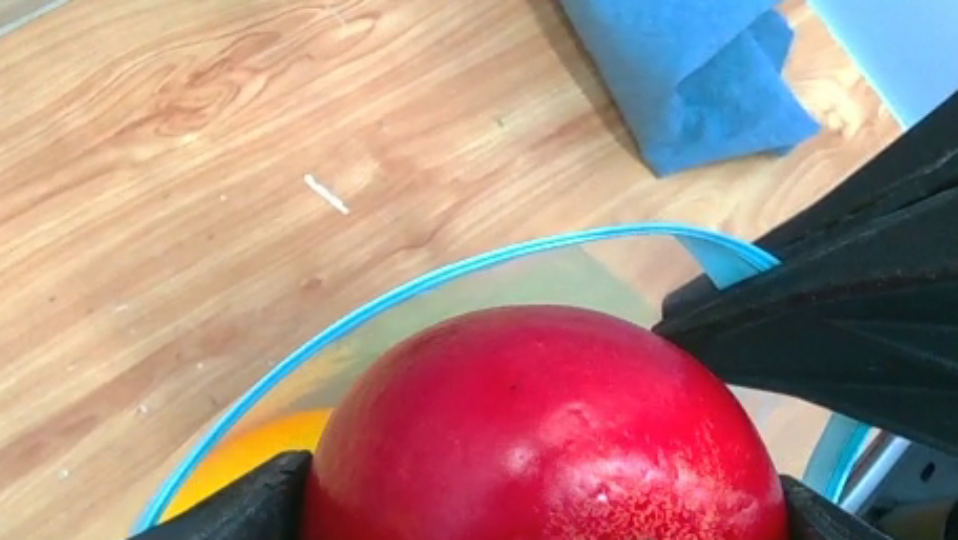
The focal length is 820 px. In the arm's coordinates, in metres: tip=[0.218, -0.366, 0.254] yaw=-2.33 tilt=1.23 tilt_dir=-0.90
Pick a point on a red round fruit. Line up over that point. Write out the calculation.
Red round fruit: at (515, 452)
Spot straight below the gripper: (540, 487)
Gap right in the image: about -0.019 m
Gap up in the image: about -0.004 m
Image right, in the arm's axes = (cos(yaw), sin(yaw)) = (cos(-2.33), sin(-2.33)) = (-0.688, -0.725)
Image up, in the arm's axes = (-sin(yaw), cos(yaw)) = (0.725, -0.688)
Move = gap right * image right + gap up * image up = -0.019 * (-0.688, -0.725) + (-0.004) * (0.725, -0.688) = (0.010, 0.017) m
New position = tip + move = (0.218, -0.366) + (0.010, 0.017) = (0.228, -0.349) m
Length of the move = sqrt(0.010^2 + 0.017^2) = 0.01972 m
Lined up before the move (within 0.02 m)? 0.01972 < 0.02, so yes
